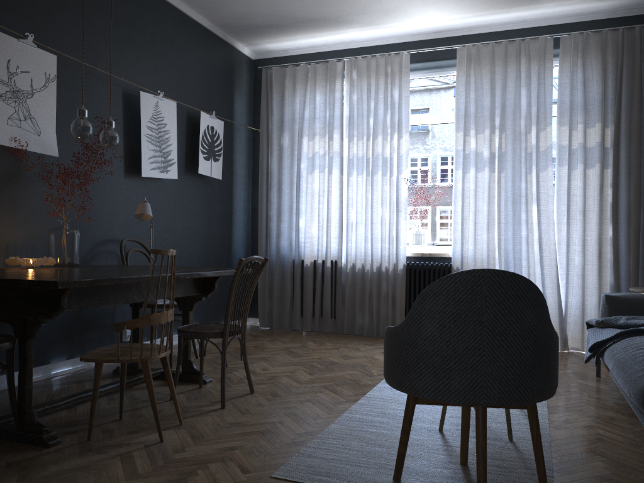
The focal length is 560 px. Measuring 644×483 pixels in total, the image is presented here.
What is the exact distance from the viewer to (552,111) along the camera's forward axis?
4.96 meters

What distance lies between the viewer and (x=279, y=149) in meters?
5.88

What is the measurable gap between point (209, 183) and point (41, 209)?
200 cm

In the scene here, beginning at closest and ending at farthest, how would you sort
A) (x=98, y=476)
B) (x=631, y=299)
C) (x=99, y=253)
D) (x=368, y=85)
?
1. (x=98, y=476)
2. (x=631, y=299)
3. (x=99, y=253)
4. (x=368, y=85)

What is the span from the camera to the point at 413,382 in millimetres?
1946

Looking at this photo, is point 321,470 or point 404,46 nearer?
point 321,470

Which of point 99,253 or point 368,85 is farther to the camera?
point 368,85

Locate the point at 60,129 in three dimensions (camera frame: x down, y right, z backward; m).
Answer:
(-0.80, -1.74, -3.70)

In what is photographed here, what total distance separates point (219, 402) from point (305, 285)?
2.73 m

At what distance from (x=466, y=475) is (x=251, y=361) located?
2.35 m

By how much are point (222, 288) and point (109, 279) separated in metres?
3.30

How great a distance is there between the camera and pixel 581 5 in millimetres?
4825

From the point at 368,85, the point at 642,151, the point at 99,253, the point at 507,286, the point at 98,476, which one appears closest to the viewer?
the point at 507,286

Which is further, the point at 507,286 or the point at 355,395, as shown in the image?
the point at 355,395

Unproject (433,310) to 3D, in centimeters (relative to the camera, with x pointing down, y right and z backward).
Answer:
(20, 38, -188)

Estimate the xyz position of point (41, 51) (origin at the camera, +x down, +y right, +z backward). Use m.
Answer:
(-1.22, -1.73, -3.44)

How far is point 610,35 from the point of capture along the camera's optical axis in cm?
478

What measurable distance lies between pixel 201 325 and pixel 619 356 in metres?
2.26

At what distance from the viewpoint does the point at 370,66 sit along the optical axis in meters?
5.52

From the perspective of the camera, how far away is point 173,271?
2620 millimetres

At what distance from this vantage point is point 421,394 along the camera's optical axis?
6.32 feet

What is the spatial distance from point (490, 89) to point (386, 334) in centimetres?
374

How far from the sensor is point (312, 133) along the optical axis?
574cm
